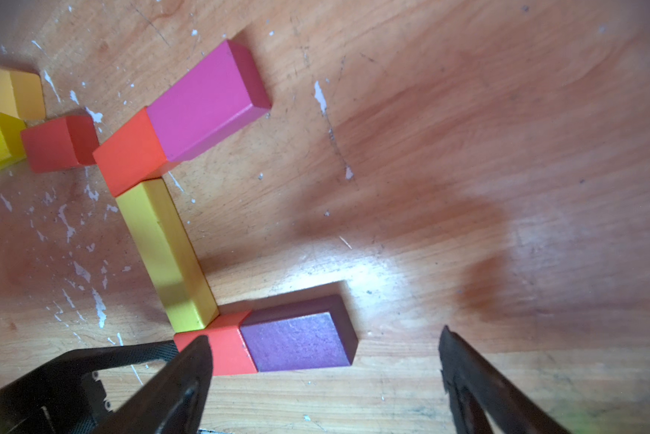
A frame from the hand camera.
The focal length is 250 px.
Prompt: fingertips to the small orange block at (233,361) under 50 mm? (yes/no)
Response: no

Prompt: Quick one: is the yellow block at (145,204) leftward of the tool tip? (yes/no)
Response: yes

Prompt: How far should the end effector advance along its axis to be level with the yellow block at (145,204) (millimetres)? A rough figure will do.
Response: 67 mm

Prompt: Estimate how far from the lens the pink block at (218,98) is. Give it in millimetres. A rough figure will do.
Response: 109 mm

Prompt: Please find the distance between the red block at (61,143) and the gripper's fingertips. Give it in millimetres. A rough figure will do.
Response: 199 mm

Prompt: How far should the hand move laterally to line up with the pink block at (218,98) (millimetres)? A rough figure will do.
Response: 48 mm to the left

